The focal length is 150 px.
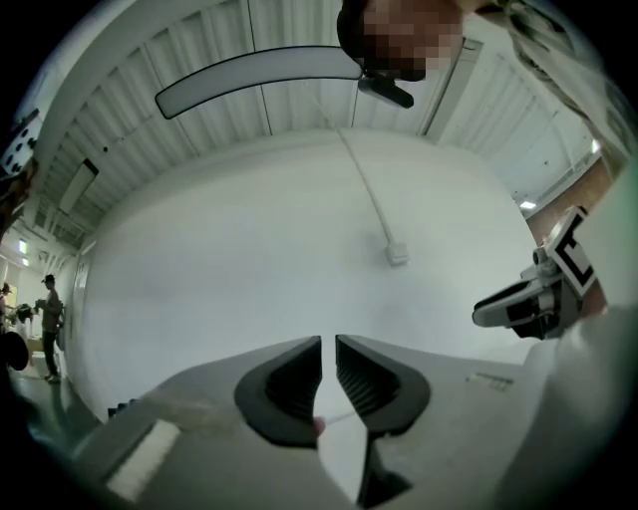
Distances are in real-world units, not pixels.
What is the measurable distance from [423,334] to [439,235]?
521 mm

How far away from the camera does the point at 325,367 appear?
1.579 ft

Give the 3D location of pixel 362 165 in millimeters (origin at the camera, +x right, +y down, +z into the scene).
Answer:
(267, -600, 875)

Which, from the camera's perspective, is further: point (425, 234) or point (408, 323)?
point (425, 234)

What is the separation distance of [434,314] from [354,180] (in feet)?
2.667

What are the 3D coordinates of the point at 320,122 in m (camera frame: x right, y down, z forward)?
(-0.009, -1.163, 1.027)

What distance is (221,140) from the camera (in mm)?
985

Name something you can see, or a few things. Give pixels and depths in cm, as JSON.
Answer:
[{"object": "wall outlet", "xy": [396, 255], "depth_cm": 60.0}]

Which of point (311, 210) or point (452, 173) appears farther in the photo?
point (452, 173)

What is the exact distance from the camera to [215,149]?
101.5cm

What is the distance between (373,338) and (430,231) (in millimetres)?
619

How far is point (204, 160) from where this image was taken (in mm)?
957

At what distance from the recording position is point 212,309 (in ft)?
1.809

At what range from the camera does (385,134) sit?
3.509ft

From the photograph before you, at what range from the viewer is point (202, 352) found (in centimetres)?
48.1

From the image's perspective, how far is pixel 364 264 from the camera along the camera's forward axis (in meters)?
0.630

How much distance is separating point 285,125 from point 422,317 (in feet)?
5.346

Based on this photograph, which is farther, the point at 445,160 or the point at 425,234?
the point at 445,160
